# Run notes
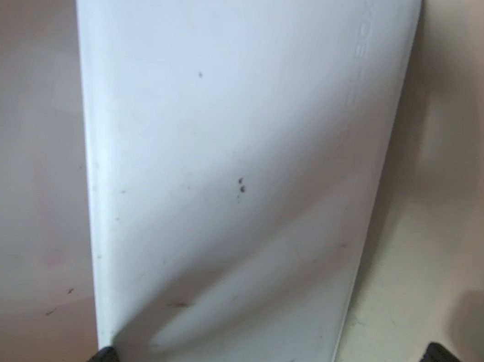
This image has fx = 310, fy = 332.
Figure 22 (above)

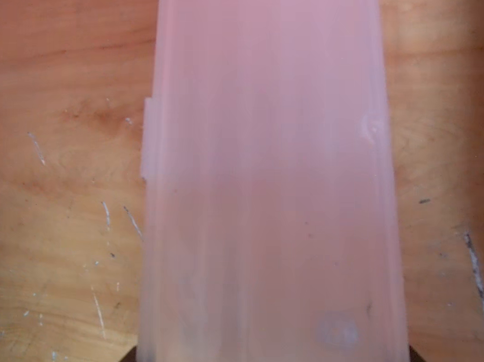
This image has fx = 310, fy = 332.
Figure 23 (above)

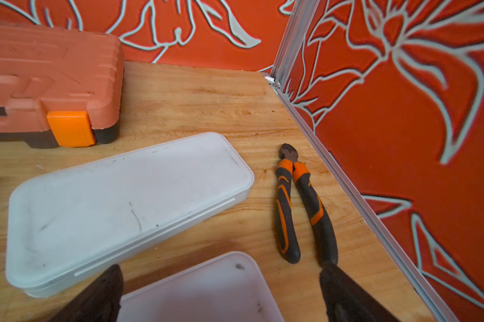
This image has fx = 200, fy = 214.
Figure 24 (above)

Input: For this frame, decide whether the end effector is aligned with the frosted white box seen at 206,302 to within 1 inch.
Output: No
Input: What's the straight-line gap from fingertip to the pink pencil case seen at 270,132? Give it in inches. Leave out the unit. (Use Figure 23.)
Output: 3
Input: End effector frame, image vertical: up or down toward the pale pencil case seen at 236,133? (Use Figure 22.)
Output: up
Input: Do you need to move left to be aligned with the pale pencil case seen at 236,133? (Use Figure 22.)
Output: Yes
